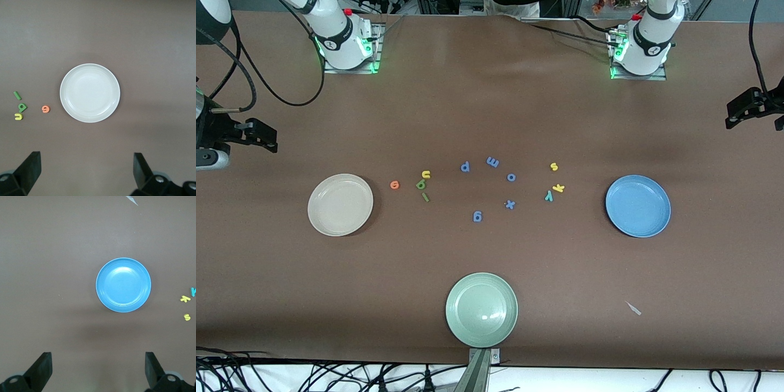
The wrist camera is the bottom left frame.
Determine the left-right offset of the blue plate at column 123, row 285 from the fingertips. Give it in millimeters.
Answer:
right by 63
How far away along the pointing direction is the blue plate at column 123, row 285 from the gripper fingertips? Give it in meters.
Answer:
0.428
